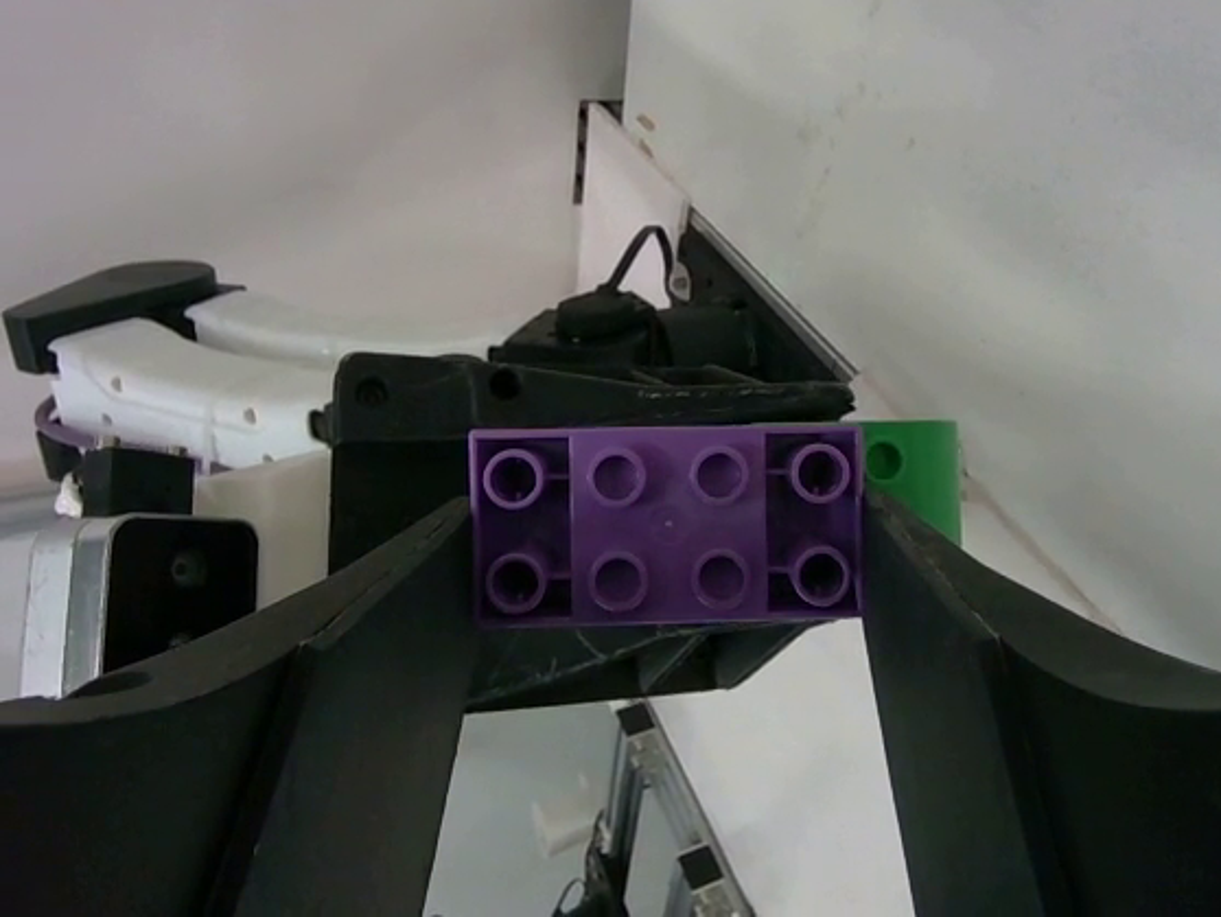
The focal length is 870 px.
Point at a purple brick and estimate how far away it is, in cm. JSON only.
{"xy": [668, 526], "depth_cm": 13.7}
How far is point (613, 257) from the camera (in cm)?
71.6
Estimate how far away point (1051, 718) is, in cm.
6.5
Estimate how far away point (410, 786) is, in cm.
10.6
